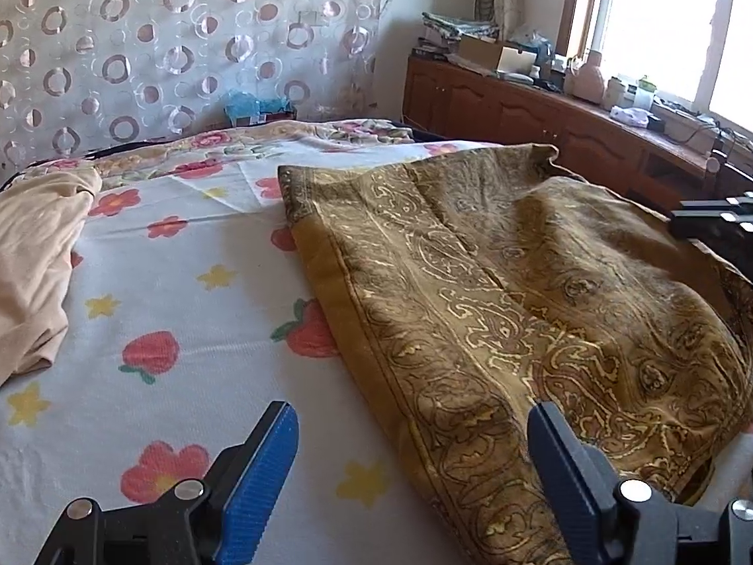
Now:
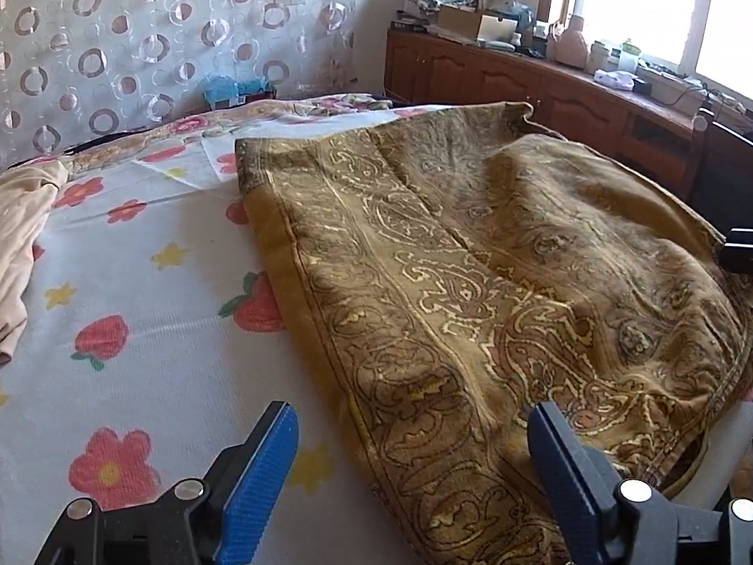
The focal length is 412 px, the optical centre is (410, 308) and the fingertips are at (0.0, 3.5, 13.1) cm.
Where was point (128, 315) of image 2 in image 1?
[178, 332]
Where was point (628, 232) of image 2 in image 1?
[647, 276]
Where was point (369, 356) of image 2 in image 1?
[427, 386]
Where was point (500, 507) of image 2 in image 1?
[543, 518]
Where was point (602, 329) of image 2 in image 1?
[625, 367]
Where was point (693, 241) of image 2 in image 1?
[705, 283]
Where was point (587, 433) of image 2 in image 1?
[614, 457]
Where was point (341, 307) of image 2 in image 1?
[398, 340]
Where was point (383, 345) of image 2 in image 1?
[439, 376]
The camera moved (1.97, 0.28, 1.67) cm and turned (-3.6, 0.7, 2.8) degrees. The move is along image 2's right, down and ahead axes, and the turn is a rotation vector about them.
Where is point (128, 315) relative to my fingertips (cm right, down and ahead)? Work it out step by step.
Match in image 1: (178, 332)
Lens distortion: too large to triangulate
Depth ≈ 17.0 cm
Right of the camera ≈ -14.1 cm
Down from the camera ≈ 0.4 cm
Offset = (right, down, depth) − fingertips = (-14.1, 0.4, 17.0) − (0.0, 3.5, 13.1) = (-14.1, -3.1, 3.9) cm
Is that point where the fingertips would close? no
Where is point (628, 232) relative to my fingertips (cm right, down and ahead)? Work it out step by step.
Match in image 1: (647, 276)
Lens distortion: too large to triangulate
Depth ≈ 24.8 cm
Right of the camera ≈ 14.8 cm
Down from the camera ≈ -5.1 cm
Offset = (right, down, depth) − fingertips = (14.8, -5.1, 24.8) − (0.0, 3.5, 13.1) = (14.8, -8.6, 11.7) cm
Is that point where the fingertips would close? no
